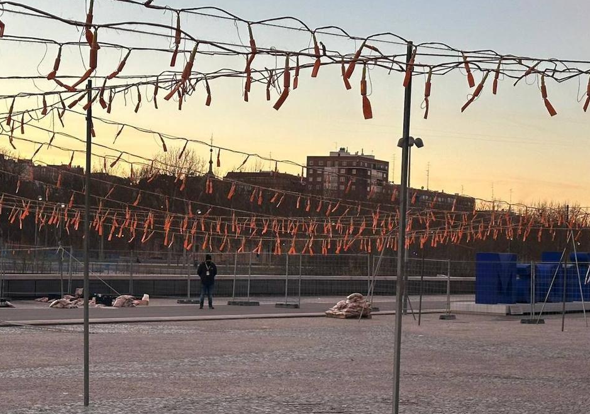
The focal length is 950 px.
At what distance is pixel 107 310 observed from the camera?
91.8 feet

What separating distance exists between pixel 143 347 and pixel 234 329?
17.6ft

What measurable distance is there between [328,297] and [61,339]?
24.7 m

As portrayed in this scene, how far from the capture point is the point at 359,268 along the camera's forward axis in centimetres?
4636

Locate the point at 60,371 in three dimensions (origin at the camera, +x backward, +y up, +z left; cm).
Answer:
(-1344, -232, 332)

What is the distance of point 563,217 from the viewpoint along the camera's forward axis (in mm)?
31296

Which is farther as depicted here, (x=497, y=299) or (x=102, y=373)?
(x=497, y=299)

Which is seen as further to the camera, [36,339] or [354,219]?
[354,219]

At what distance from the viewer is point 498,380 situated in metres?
13.7

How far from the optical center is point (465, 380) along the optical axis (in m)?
13.5

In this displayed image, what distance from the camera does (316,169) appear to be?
22.2m

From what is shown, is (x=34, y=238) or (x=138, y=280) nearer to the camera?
(x=138, y=280)

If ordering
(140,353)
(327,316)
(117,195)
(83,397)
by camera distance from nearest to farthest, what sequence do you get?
(83,397) → (140,353) → (327,316) → (117,195)

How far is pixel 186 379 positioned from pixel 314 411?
3033mm

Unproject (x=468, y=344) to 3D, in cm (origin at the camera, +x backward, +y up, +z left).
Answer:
(-1970, -285, -362)

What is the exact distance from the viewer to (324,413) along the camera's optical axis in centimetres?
1033

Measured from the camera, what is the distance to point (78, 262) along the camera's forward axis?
1475 inches

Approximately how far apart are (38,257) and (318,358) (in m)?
24.1

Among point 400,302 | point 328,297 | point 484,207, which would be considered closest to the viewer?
point 400,302

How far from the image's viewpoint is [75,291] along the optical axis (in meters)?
35.0

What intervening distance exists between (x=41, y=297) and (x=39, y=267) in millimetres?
3786

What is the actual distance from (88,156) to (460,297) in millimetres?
35119

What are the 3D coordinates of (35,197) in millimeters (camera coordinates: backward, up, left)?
(-79554, 786, 21674)
